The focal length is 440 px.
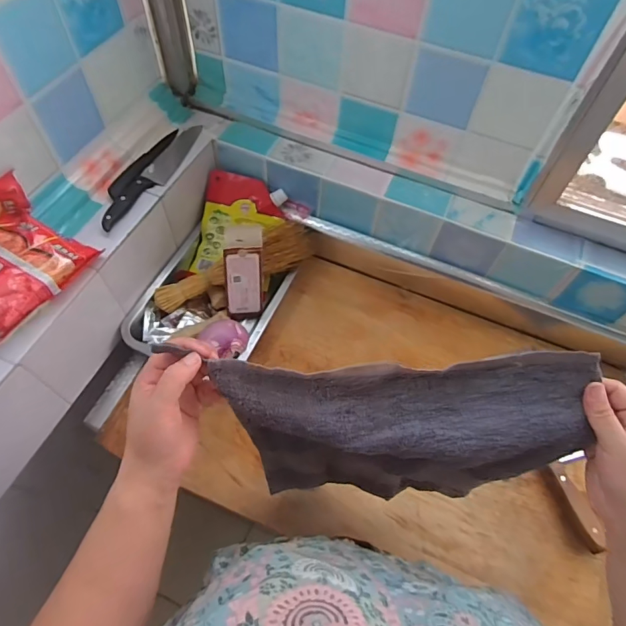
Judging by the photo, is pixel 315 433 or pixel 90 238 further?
pixel 90 238

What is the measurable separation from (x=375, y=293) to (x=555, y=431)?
1.405 ft

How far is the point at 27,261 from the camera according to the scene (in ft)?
1.744

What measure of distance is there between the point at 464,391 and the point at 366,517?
0.297 meters

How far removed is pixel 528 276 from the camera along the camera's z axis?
0.687 meters

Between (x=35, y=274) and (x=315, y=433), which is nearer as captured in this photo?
(x=315, y=433)

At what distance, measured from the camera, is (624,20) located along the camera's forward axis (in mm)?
453

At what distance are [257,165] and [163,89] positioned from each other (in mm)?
201

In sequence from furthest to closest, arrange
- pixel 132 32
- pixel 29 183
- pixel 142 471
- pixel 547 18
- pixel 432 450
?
pixel 132 32 → pixel 29 183 → pixel 547 18 → pixel 432 450 → pixel 142 471

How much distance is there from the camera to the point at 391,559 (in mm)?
436

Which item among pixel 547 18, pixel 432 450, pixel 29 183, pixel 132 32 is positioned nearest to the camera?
pixel 432 450

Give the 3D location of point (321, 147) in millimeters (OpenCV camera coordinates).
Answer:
(15, -278, 745)

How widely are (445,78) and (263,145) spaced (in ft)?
0.995

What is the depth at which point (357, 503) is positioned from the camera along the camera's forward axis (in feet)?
2.005

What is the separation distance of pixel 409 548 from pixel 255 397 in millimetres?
360

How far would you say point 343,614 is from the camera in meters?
0.293

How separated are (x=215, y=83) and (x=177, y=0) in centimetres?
12.3

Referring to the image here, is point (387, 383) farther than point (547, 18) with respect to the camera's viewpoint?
No

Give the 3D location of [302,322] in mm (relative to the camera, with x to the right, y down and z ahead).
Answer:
(-17, 16, 743)

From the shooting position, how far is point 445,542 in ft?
1.944

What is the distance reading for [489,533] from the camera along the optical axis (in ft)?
1.987

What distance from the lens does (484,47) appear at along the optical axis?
543mm

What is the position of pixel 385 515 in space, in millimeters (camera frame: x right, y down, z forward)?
(98, 276, 604)
